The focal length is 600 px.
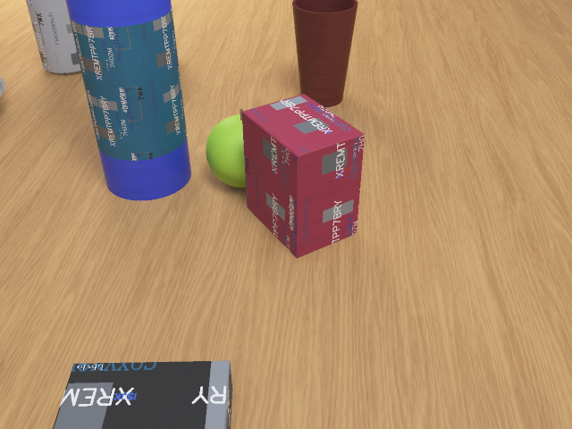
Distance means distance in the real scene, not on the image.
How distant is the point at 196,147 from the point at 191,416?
0.324m

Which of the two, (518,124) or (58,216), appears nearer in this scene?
(58,216)

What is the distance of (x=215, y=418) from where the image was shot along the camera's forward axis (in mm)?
308

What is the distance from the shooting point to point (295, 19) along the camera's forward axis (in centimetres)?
60.4

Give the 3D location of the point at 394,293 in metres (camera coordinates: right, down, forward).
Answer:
(0.076, 0.055, 0.420)

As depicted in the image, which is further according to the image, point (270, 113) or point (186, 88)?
point (186, 88)

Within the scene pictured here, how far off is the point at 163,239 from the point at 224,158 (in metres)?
0.082

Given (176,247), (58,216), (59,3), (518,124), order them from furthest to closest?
(59,3), (518,124), (58,216), (176,247)

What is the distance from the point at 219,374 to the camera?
331mm

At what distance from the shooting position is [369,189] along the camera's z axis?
1.718 feet

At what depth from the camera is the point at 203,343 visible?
0.384m

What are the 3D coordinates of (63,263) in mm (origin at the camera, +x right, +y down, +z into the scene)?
(-166, 36, 448)

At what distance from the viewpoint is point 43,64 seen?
0.720 meters

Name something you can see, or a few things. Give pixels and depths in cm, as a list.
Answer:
- box [302, 172]: 40.7 cm
- cup [323, 46]: 60.1 cm

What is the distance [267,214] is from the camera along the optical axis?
18.48 inches

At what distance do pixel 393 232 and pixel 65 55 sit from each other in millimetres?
458

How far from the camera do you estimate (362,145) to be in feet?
1.392

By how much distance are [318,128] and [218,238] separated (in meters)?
0.119
